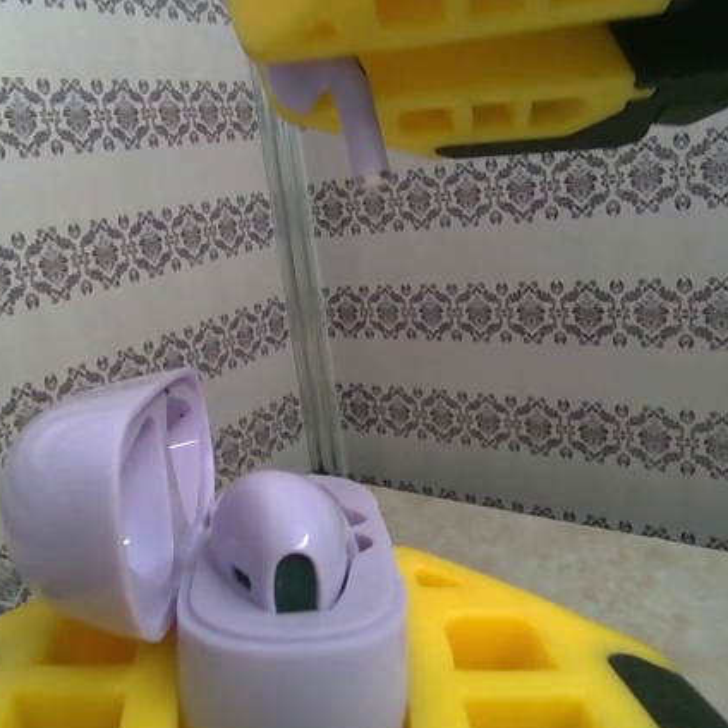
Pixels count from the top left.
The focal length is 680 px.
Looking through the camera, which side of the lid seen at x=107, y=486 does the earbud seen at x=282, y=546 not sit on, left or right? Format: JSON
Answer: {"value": "left"}
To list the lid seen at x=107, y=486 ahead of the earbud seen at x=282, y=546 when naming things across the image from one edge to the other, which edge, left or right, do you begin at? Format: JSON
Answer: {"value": "left"}
